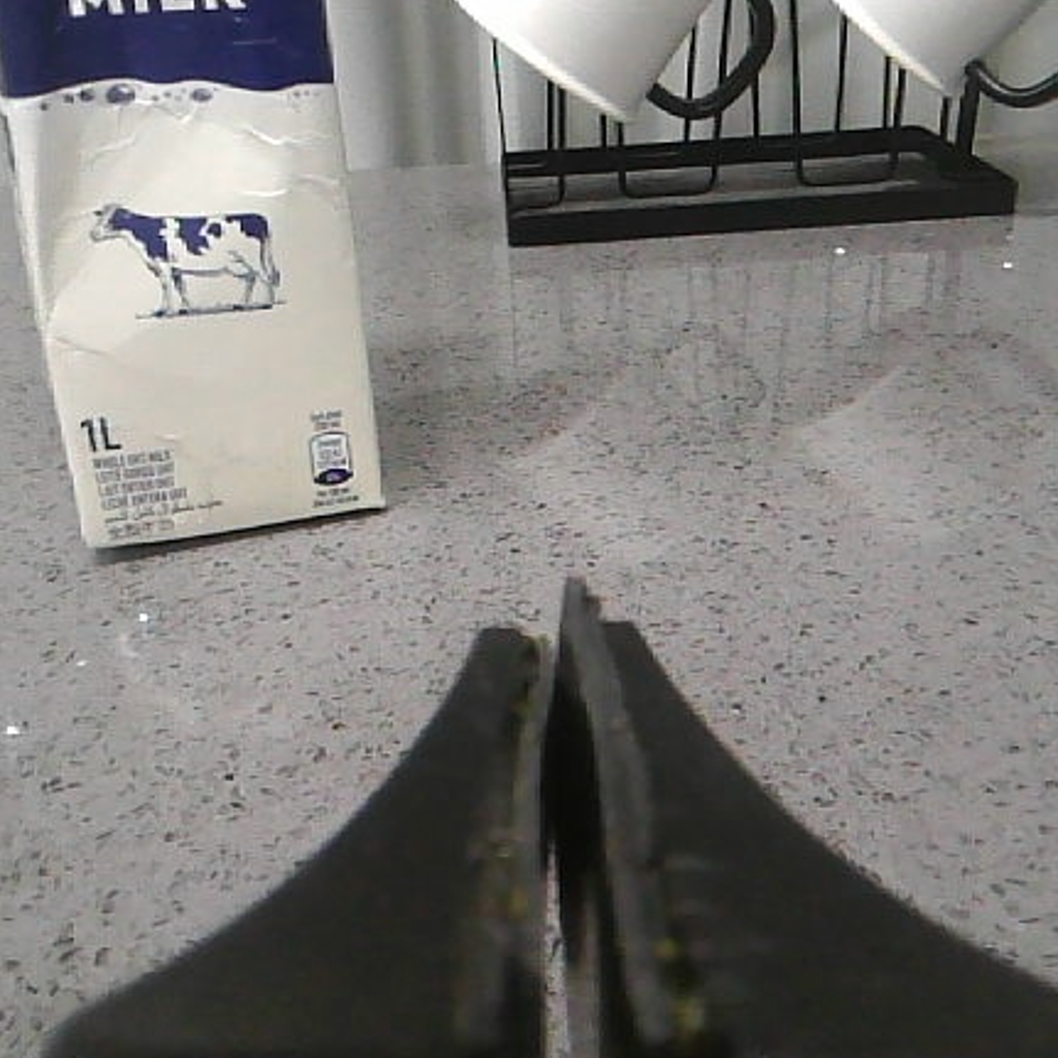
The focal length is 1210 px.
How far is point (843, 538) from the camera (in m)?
0.30
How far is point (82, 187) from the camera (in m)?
0.27
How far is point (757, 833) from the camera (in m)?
0.07
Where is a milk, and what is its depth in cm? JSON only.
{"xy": [168, 104], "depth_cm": 26.4}
